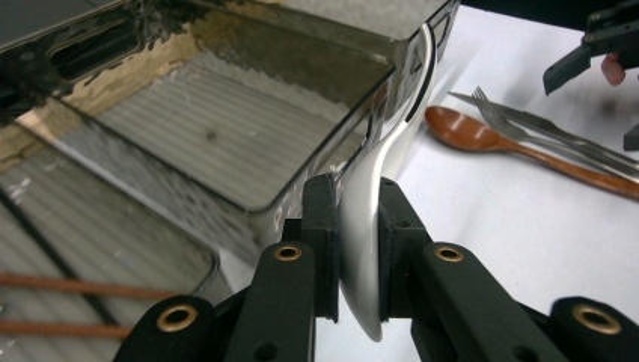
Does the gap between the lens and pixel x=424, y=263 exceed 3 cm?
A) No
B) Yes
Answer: B
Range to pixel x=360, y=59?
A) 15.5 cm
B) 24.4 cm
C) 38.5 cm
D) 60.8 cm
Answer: B
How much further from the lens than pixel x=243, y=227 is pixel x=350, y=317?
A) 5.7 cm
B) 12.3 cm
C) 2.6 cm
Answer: C
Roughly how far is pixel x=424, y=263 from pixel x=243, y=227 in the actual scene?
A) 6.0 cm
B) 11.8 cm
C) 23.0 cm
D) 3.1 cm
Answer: B
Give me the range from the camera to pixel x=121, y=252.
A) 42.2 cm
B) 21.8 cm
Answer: B
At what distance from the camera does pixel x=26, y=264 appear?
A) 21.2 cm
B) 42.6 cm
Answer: A
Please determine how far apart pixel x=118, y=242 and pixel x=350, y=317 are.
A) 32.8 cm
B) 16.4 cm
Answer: B
